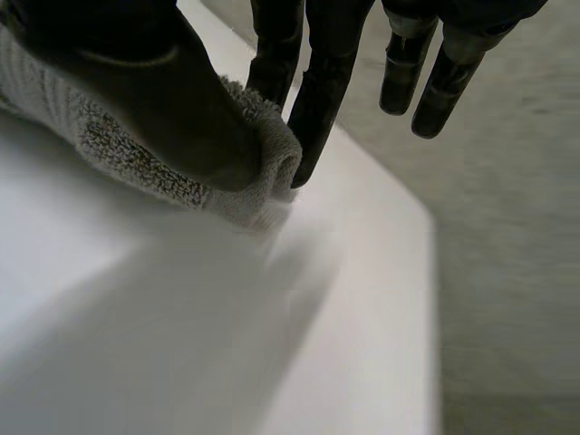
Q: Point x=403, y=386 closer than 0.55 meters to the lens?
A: Yes
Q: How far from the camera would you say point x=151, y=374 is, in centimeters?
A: 17.9 centimeters
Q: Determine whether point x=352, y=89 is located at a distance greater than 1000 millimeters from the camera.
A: No
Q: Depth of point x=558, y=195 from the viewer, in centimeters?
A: 52.8 centimeters
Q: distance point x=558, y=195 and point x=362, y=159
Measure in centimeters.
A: 29.6 centimeters
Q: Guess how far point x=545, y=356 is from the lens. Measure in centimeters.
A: 61.8 centimeters
